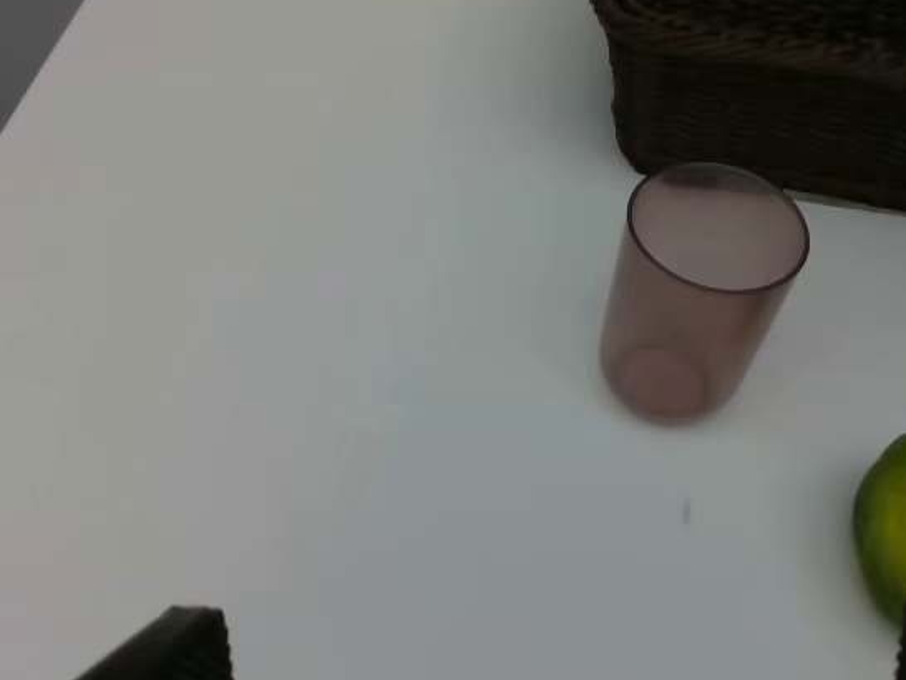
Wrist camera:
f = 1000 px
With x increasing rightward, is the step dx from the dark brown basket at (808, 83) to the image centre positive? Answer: no
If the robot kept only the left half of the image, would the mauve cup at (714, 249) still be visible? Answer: no
